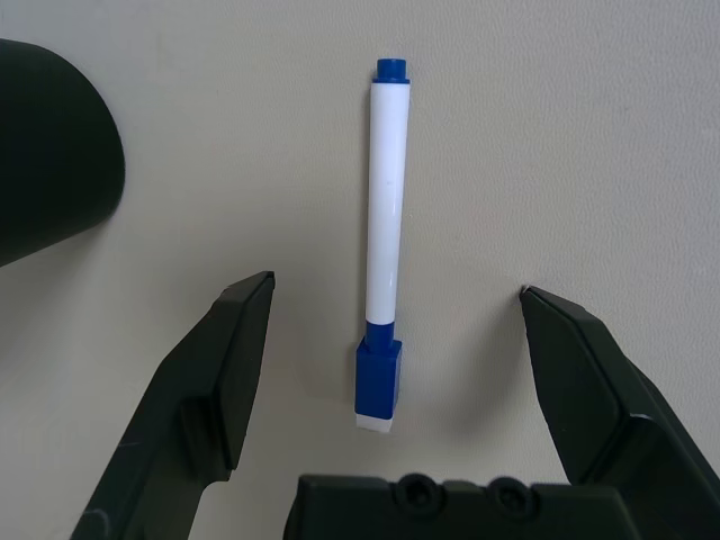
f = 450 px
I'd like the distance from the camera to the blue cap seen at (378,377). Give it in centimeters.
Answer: 14.3
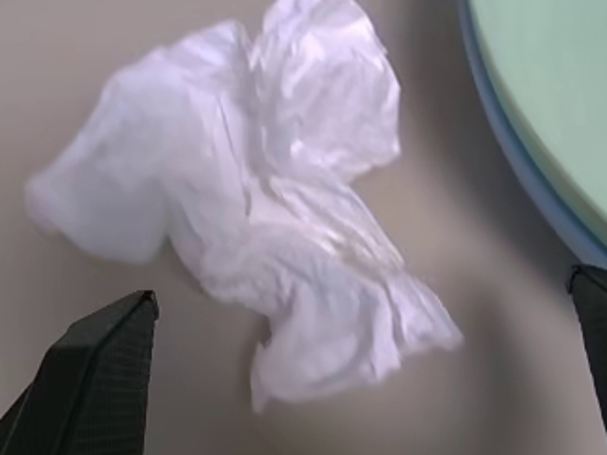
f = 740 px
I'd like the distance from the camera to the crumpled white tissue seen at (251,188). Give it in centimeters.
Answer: 14.9
